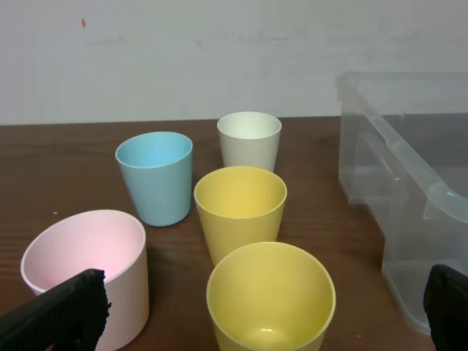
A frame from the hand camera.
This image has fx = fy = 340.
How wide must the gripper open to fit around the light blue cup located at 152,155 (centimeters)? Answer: 6.6 centimeters
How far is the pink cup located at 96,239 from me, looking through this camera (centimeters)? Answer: 25.8 centimeters
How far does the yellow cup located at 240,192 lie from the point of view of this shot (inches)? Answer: 12.5 inches
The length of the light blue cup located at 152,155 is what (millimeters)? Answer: 100 millimeters
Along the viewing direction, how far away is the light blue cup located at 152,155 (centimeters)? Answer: 36.3 centimeters
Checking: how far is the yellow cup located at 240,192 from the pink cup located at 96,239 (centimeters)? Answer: 12.8 centimeters
